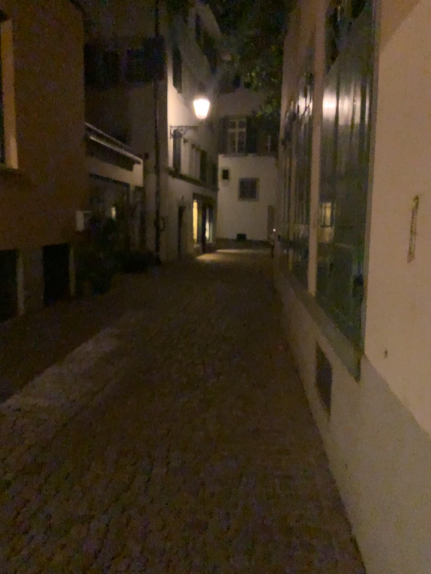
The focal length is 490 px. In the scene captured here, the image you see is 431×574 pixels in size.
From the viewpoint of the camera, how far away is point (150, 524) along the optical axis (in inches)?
94.7

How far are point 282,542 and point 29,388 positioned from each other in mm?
2766

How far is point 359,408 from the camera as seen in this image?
7.26ft

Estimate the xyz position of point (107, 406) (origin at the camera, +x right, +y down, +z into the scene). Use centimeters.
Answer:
(-86, 100, 389)

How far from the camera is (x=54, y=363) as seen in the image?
4.86m

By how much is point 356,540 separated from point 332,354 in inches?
41.9

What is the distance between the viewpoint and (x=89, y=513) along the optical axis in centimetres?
251

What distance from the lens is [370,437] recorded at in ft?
6.56

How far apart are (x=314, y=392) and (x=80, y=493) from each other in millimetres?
1704

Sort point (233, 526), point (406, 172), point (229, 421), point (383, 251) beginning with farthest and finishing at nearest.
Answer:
point (229, 421)
point (233, 526)
point (383, 251)
point (406, 172)

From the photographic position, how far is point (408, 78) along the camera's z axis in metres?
1.61

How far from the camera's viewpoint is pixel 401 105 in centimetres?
167

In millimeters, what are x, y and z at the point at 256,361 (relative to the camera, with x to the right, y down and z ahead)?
(425, 827, 4992)

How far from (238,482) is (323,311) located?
1.19 meters

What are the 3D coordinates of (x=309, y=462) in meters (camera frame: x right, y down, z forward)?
(0.58, 1.11, 2.96)

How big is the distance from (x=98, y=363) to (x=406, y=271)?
387 centimetres

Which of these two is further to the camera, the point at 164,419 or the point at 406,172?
the point at 164,419

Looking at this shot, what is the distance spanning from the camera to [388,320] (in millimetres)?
1786

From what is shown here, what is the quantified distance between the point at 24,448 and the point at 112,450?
586mm

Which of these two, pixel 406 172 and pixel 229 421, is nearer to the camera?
pixel 406 172

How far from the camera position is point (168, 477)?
9.23 ft

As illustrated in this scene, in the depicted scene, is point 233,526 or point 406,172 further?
point 233,526

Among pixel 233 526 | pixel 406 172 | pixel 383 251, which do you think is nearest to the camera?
pixel 406 172
